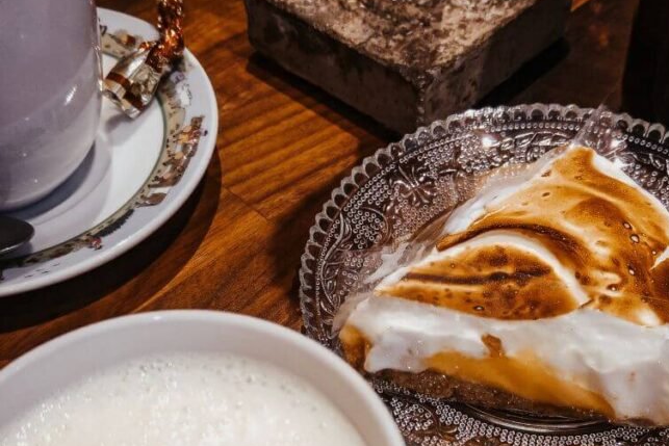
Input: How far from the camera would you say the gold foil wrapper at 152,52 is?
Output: 54.9 centimeters.
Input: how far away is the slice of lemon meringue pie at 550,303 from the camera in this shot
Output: 47.2 centimeters.
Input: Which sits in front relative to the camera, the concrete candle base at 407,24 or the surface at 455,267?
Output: The surface at 455,267.
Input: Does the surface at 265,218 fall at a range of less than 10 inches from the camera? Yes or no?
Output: No.
